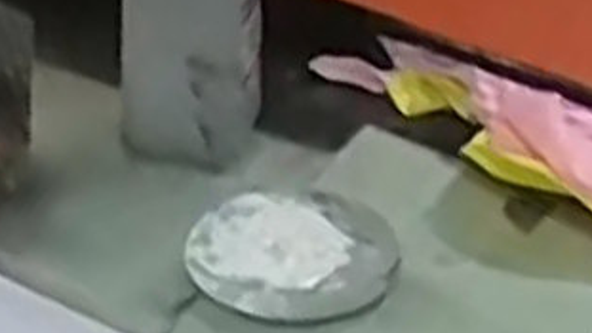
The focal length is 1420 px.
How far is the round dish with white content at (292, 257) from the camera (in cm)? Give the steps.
Opposite edges: (182, 253), (401, 258)
True size ≈ 8.9 cm
Size in the image = √((401 − 182)² + (258 − 253)²) = 219 px
Distance = focal length × true size / size in the image = 1420 × 8.9 / 219 = 57.7 cm
